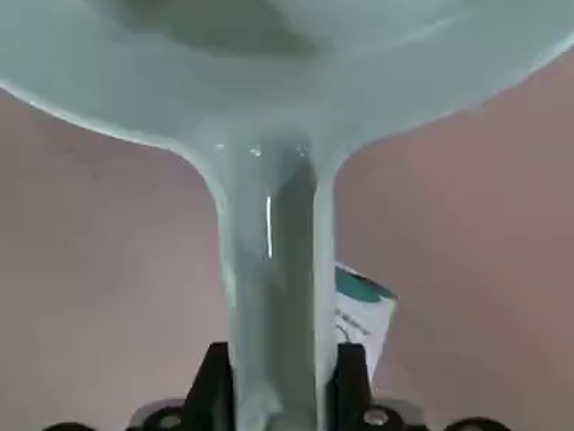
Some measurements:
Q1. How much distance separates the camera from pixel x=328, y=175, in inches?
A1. 5.7 inches.

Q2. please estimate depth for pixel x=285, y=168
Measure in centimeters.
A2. 14.7 centimeters.

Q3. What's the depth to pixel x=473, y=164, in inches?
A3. 16.2 inches.

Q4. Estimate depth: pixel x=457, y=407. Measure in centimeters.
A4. 51.5 centimeters.

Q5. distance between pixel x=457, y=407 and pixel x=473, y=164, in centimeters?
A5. 23.8 centimeters.

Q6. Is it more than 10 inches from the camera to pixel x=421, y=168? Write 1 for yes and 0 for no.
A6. 1

